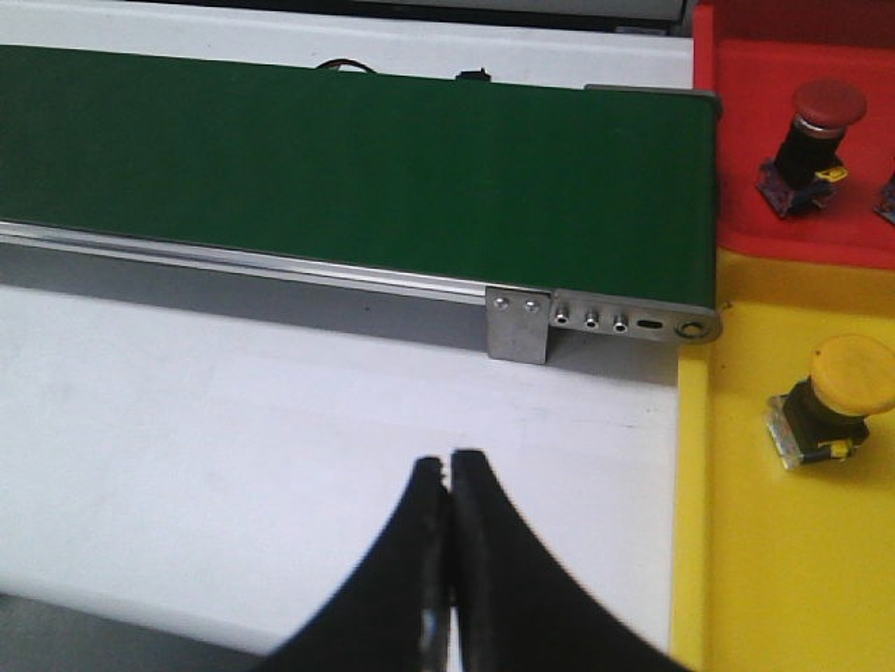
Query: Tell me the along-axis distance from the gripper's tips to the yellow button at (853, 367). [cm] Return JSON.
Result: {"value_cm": 17}
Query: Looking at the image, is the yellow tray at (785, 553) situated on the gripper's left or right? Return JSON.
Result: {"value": "right"}
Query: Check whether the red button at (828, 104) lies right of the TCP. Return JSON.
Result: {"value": true}
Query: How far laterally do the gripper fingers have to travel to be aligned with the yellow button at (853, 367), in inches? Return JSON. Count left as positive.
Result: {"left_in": -7}
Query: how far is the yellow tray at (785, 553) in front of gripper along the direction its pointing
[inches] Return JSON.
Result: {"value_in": 7}
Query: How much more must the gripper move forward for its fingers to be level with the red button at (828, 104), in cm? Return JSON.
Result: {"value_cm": 30}
